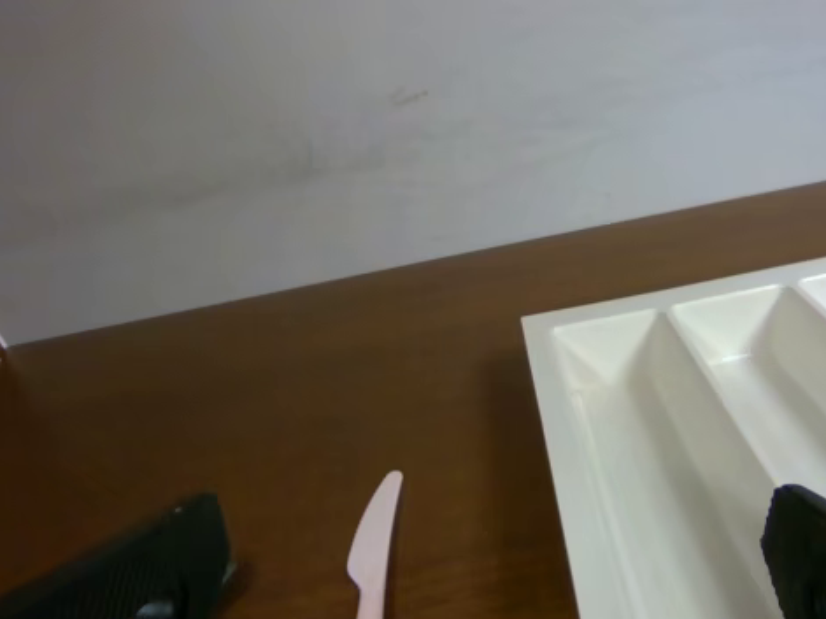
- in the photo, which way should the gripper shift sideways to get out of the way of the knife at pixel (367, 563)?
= right
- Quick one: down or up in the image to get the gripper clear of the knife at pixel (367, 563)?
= up
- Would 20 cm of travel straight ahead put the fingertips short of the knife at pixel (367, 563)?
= No
